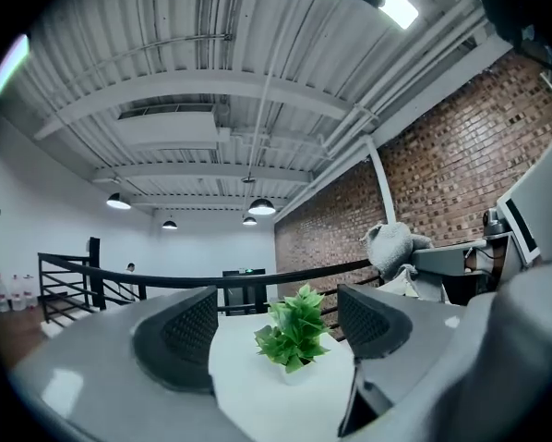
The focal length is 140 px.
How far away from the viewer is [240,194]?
4772 millimetres

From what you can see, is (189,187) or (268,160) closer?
(268,160)

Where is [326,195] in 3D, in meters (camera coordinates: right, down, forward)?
(1.063, -0.540, 2.824)

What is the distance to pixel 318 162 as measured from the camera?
2988mm

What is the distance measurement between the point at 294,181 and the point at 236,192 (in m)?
2.20

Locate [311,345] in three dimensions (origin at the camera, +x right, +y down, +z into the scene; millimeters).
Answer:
(93, 339, 300)

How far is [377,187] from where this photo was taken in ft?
5.35

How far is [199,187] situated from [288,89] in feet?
12.26

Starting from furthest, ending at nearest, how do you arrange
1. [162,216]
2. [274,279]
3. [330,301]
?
[162,216]
[330,301]
[274,279]

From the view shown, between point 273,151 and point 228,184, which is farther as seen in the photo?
point 228,184

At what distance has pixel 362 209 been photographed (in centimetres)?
190.9

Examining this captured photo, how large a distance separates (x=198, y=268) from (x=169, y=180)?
3624 mm

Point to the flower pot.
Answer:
[294,367]

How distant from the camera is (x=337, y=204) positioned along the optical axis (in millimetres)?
2480

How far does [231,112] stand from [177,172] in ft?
5.87

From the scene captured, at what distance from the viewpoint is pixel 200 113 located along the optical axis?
50.51 inches

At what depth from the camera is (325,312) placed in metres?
1.12

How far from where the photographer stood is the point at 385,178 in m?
1.38
